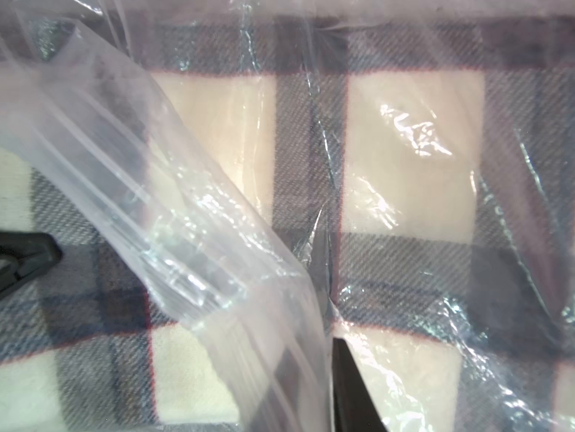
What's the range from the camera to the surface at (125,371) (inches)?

Close to 6.2 inches.

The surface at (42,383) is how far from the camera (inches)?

Roughly 6.1 inches.

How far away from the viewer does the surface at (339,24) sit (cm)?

The depth is 12.7 centimetres.

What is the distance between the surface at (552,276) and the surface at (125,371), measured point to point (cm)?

Roughly 24.5 centimetres.

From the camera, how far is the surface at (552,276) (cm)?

Close to 11.6 centimetres.

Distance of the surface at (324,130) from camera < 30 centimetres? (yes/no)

yes

